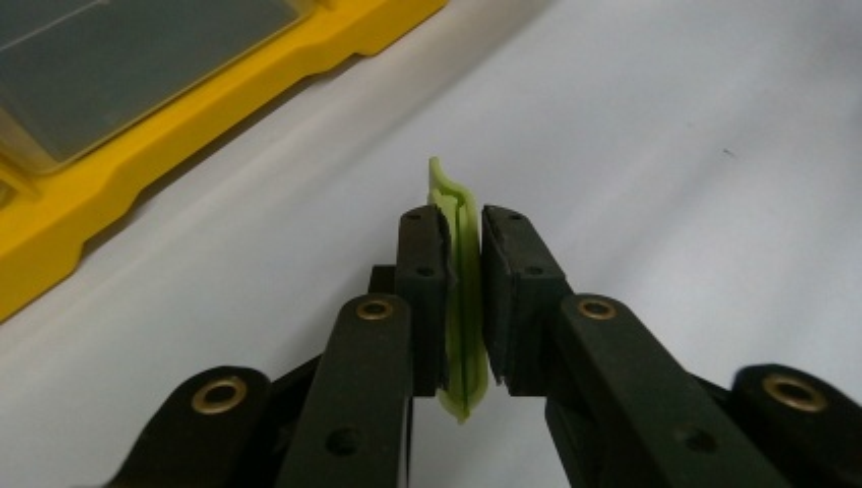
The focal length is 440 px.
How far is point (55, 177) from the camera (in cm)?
13.7
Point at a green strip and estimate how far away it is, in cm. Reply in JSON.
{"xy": [450, 196], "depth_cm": 9.8}
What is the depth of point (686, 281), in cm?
15.2
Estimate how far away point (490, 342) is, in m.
0.088
